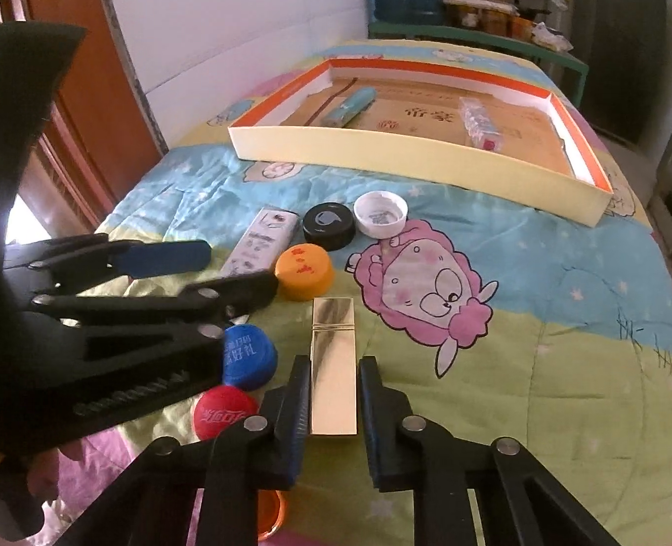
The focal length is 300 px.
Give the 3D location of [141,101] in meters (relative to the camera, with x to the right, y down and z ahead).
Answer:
(-0.209, -0.188, 0.242)

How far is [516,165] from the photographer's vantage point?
16.1cm

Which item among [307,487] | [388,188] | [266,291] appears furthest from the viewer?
[388,188]

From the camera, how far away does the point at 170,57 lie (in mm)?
248

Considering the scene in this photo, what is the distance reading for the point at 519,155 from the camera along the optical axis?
21.5 centimetres

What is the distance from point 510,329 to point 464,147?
0.114 m

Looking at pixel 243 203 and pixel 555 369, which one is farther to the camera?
pixel 243 203

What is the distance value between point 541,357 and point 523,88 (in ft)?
1.108

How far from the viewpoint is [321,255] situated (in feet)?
0.506

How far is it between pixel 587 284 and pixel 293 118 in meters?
0.297

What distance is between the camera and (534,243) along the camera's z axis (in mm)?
158

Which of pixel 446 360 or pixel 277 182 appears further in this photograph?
pixel 277 182

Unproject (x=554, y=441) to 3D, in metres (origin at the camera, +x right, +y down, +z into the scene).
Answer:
(0.096, 0.072, 0.092)

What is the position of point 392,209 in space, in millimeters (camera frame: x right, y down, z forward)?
(33, -37, 174)

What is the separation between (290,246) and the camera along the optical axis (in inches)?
6.89

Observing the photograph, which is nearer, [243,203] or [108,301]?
[108,301]

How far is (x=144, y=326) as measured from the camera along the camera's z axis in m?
0.073

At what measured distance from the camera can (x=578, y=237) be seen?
158 millimetres

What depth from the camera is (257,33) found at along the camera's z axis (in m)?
0.367

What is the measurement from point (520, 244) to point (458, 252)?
0.042m

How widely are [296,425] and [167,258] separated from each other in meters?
0.121

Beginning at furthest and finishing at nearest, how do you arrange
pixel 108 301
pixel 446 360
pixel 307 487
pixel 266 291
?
pixel 266 291 → pixel 446 360 → pixel 307 487 → pixel 108 301

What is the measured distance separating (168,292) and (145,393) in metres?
0.119
